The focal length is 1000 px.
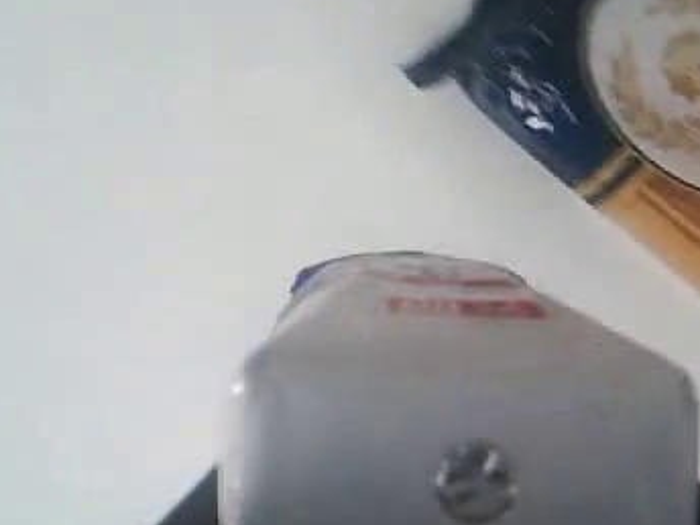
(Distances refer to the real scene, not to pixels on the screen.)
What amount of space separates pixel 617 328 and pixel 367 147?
0.094 metres

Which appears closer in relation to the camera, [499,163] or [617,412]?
[617,412]

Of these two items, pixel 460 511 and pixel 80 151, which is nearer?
pixel 460 511

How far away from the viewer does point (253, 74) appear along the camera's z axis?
314 mm

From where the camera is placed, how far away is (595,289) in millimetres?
298

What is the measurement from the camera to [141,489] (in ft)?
1.069

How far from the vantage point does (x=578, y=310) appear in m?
0.300

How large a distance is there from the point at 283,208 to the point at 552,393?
23.9 centimetres

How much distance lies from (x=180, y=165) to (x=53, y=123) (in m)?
0.042

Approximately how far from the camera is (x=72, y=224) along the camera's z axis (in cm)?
32.6

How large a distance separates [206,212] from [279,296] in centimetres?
3.5

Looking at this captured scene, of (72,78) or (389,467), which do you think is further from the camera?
(72,78)

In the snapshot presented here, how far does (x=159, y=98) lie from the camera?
31.9cm

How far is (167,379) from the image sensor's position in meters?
0.323

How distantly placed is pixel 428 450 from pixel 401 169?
232 mm

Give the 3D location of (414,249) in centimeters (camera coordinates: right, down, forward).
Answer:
(2.0, -0.4, 30.8)

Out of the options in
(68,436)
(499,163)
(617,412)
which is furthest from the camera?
(68,436)

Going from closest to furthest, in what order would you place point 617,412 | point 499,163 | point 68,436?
point 617,412 < point 499,163 < point 68,436

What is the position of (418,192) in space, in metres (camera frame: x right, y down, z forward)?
(0.021, -0.022, 0.307)

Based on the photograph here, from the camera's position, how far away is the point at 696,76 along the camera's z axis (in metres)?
0.262

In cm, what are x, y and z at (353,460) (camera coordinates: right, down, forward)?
(0.0, 1.6, 8.1)

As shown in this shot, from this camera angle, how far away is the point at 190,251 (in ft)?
1.049

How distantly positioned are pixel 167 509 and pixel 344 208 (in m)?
0.111
